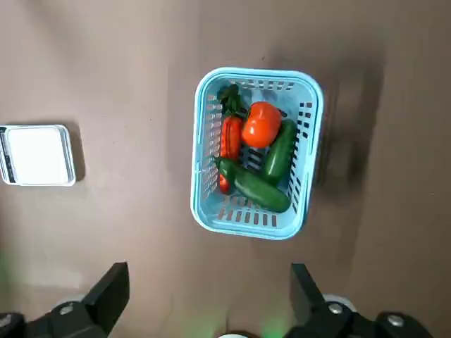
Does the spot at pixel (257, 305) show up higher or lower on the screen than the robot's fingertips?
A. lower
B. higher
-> A
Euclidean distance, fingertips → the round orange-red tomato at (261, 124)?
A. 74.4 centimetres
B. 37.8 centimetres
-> B
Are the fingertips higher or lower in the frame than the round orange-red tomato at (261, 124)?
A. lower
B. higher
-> A
